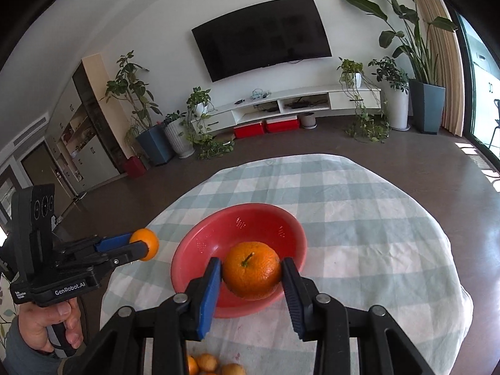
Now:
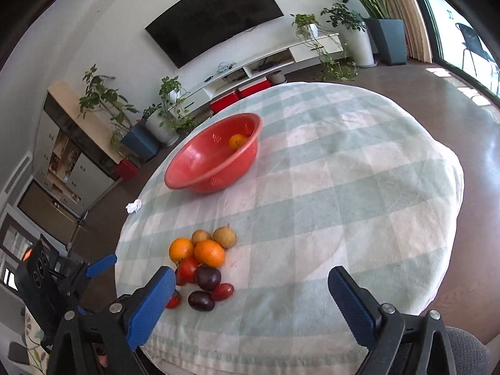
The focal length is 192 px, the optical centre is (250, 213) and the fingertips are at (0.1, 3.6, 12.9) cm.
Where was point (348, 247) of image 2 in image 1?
out of view
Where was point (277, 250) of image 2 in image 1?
out of view
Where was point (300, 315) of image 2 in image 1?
out of view
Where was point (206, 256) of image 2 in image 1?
out of view
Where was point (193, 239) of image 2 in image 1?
[199, 362]
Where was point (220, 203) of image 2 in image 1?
[233, 322]
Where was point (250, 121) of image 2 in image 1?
[289, 228]
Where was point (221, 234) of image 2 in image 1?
[232, 374]
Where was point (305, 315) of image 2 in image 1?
out of view
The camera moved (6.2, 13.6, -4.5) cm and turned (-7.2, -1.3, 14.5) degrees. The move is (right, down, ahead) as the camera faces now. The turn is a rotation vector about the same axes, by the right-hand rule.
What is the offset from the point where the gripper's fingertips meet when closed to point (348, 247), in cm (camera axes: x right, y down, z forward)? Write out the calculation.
Same point in image 1: out of view, so can't triangulate
Depth by eye ≈ 16.4 cm
Right of the camera ≈ 9.3 cm
Down from the camera ≈ 3.2 cm
Offset = (right, down, depth) − fingertips = (9.3, 3.2, 16.4) − (0.1, 3.6, 12.9) = (9.2, -0.4, 3.5) cm
Would the fingertips close on that exact spot? no
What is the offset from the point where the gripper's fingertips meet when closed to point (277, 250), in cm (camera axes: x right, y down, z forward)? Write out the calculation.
Same point in image 1: out of view, so can't triangulate
Depth by eye ≈ 20.2 cm
Right of the camera ≈ 3.0 cm
Down from the camera ≈ 4.0 cm
Offset = (right, down, depth) − fingertips = (3.0, 4.0, 20.2) − (0.1, 3.6, 12.9) = (2.9, 0.4, 7.3) cm
Would the fingertips close on that exact spot? no
